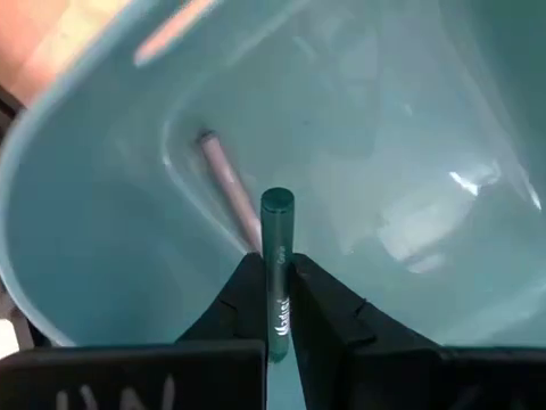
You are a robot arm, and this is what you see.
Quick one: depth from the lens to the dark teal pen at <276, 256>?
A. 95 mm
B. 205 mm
A. 95 mm
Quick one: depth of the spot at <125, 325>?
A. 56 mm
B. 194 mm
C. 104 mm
C. 104 mm
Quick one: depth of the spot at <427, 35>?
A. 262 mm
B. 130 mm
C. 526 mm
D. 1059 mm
B. 130 mm
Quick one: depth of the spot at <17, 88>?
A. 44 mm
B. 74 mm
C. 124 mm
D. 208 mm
C. 124 mm
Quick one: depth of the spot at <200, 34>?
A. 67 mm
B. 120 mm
B. 120 mm
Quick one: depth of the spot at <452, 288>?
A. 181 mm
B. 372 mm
A. 181 mm
